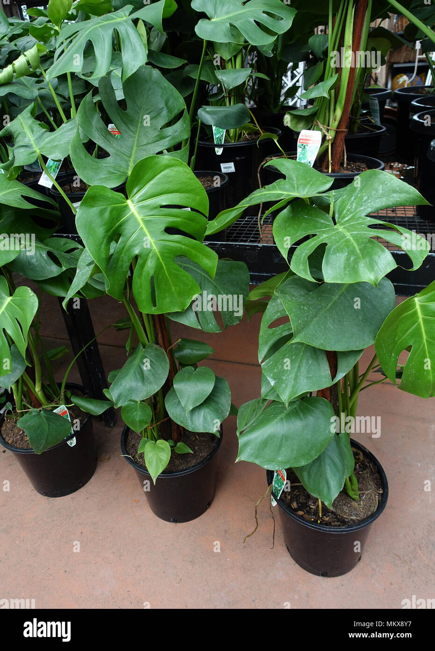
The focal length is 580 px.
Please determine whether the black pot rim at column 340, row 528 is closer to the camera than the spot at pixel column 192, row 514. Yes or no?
Yes.

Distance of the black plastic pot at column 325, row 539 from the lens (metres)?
1.264

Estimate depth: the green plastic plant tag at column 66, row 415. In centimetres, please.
149.7

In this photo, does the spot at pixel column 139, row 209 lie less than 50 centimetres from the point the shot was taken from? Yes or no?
No.

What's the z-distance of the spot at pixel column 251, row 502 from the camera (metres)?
1.550

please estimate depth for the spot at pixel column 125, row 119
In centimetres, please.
112.8

